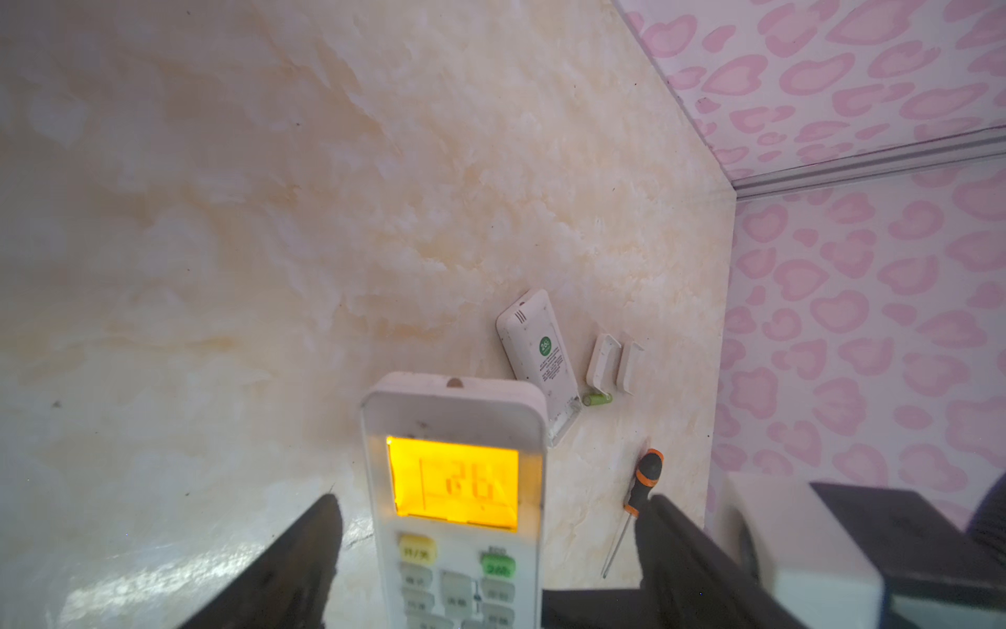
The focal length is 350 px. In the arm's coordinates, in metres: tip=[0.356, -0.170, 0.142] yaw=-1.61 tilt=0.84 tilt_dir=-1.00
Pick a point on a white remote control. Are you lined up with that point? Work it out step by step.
White remote control: pixel (454, 491)
Where the gripper would land if lowered vertically: (463, 503)
Error right in the image ≈ -0.001 m
Error up in the image ≈ 0.003 m
Image right, in the arm's axes = (cos(yaw), sin(yaw)) = (cos(-1.61), sin(-1.61)) = (-0.039, -0.999)
Image up, in the arm's axes = (-sin(yaw), cos(yaw)) = (0.999, -0.039)
Move = error right × image right + error up × image up = -0.001 × (-0.039, -0.999) + 0.003 × (0.999, -0.039) = (0.003, 0.001) m
New position = tip + move = (0.356, -0.170) + (0.003, 0.001) = (0.359, -0.169) m
Distance to move = √(0.003² + 0.001²) = 0.003 m
Lined up (within 0.02 m)? 0.003 < 0.02, so yes
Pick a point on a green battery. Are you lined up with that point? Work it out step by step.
Green battery: pixel (598, 399)
Where the gripper would land if lowered vertically: (463, 503)
Error right in the image ≈ 0.268 m
Error up in the image ≈ -0.039 m (measured in the arm's xy plane; from this camera angle, the point appears above the landing spot)
Image right, in the arm's axes = (cos(yaw), sin(yaw)) = (cos(-1.61), sin(-1.61)) = (-0.039, -0.999)
Image up, in the arm's axes = (-sin(yaw), cos(yaw)) = (0.999, -0.039)
Move = error right × image right + error up × image up = 0.268 × (-0.039, -0.999) + (-0.039) × (0.999, -0.039) = (-0.049, -0.266) m
New position = tip + move = (0.356, -0.170) + (-0.049, -0.266) = (0.307, -0.436) m
Distance to move = √((-0.049)² + (-0.266)²) = 0.270 m
Lined up (within 0.02 m)? 0.270 ≥ 0.02, so no
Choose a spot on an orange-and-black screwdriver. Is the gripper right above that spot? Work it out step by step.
Orange-and-black screwdriver: pixel (648, 473)
Where the gripper would land if lowered vertically: (463, 503)
Error right in the image ≈ 0.368 m
Error up in the image ≈ -0.138 m (measured in the arm's xy plane; from this camera angle, the point appears above the landing spot)
Image right, in the arm's axes = (cos(yaw), sin(yaw)) = (cos(-1.61), sin(-1.61)) = (-0.039, -0.999)
Image up, in the arm's axes = (-sin(yaw), cos(yaw)) = (0.999, -0.039)
Move = error right × image right + error up × image up = 0.368 × (-0.039, -0.999) + (-0.138) × (0.999, -0.039) = (-0.152, -0.362) m
New position = tip + move = (0.356, -0.170) + (-0.152, -0.362) = (0.204, -0.532) m
Distance to move = √((-0.152)² + (-0.362)²) = 0.393 m
Lined up (within 0.02 m)? 0.393 ≥ 0.02, so no
